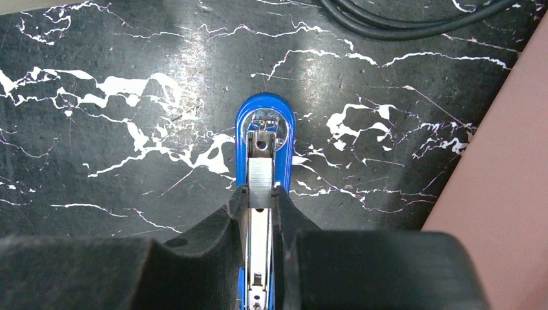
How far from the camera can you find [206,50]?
163mm

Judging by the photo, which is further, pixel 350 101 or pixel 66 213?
pixel 66 213

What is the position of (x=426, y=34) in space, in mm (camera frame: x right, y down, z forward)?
(86, -69, 156)

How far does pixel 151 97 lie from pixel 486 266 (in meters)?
0.200

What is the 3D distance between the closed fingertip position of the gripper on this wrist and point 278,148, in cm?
3.5

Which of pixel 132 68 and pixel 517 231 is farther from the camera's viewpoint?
pixel 132 68

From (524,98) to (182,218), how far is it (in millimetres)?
213

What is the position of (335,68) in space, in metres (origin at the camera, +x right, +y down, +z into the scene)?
(0.036, -0.053, 0.166)

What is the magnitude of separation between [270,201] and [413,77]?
0.369 ft

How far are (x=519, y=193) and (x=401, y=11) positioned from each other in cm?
11.0

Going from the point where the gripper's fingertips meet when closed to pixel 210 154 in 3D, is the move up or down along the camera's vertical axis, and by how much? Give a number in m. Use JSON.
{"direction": "up", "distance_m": 0.020}

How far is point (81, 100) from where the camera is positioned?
174 millimetres

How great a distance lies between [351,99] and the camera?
0.562 feet

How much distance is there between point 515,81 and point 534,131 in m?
0.038

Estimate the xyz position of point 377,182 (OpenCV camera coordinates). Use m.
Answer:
(0.069, 0.017, 0.189)

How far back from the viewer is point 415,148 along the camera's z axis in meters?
0.181

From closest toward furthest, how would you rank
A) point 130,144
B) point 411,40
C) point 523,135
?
point 523,135
point 411,40
point 130,144

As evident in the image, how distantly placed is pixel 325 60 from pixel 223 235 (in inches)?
4.89

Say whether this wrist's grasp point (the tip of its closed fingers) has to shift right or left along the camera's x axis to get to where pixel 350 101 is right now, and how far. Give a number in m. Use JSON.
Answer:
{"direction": "right", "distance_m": 0.054}

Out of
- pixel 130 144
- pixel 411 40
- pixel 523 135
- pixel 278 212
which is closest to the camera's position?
pixel 278 212

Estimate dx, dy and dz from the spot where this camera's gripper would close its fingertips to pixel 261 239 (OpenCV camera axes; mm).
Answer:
(0, 33, 22)

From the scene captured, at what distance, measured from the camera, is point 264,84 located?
169 millimetres

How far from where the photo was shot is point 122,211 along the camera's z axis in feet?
0.651

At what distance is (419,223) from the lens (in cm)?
19.8

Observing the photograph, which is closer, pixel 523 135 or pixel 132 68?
pixel 523 135

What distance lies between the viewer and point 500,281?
4.66 inches

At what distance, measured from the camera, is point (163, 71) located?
16.8cm
